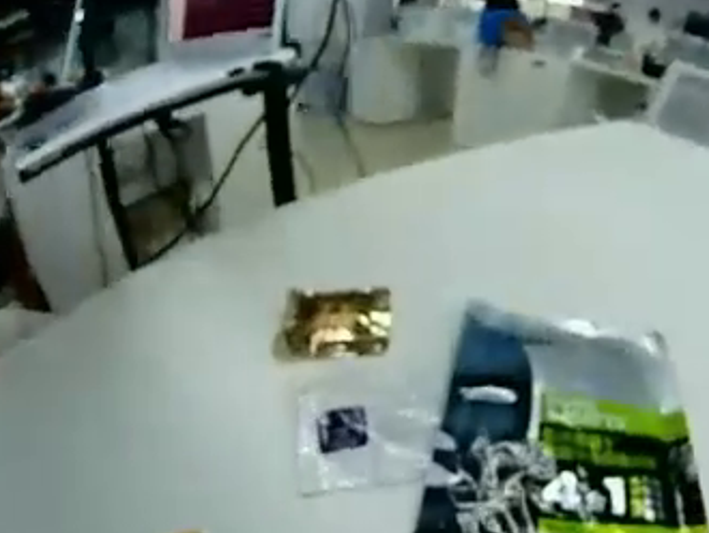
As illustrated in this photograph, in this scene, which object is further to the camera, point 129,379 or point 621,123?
point 621,123

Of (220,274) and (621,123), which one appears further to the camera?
(621,123)

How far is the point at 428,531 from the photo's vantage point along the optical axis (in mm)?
143

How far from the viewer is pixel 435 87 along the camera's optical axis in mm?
3175

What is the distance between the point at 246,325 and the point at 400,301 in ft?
0.308

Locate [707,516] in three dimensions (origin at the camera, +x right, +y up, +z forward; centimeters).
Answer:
(13.6, -9.9, 12.0)

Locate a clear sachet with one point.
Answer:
[355,435]

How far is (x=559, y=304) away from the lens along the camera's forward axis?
25.3cm

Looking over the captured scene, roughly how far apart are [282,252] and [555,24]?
2902 mm

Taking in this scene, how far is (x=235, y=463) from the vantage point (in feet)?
0.595

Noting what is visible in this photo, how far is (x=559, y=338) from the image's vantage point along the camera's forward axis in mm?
222

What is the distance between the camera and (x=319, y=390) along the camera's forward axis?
214 mm

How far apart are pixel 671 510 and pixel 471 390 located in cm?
10.6

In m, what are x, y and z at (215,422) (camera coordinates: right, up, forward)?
(-0.070, -0.070, 0.203)

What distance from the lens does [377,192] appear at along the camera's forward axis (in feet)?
1.382

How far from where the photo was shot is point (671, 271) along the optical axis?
27.6 cm

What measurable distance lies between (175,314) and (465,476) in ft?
0.688

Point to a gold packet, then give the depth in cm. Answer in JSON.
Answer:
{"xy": [336, 321], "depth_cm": 25.6}

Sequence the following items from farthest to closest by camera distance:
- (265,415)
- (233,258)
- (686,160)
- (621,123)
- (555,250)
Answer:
(621,123) > (686,160) > (233,258) > (555,250) > (265,415)
